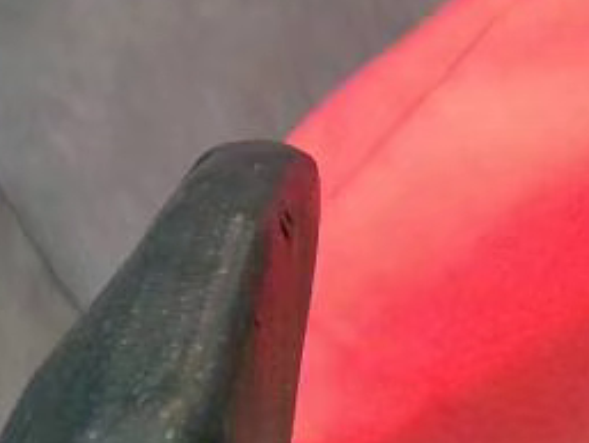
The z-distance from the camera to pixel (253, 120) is 0.405 metres.
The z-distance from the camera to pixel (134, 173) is 0.409 metres.
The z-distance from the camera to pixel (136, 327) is 0.067 metres.
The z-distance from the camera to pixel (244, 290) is 0.070 metres.
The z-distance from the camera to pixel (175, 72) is 0.415 metres.
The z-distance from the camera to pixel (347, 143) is 0.241 metres.
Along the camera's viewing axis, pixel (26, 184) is 0.418 metres out.
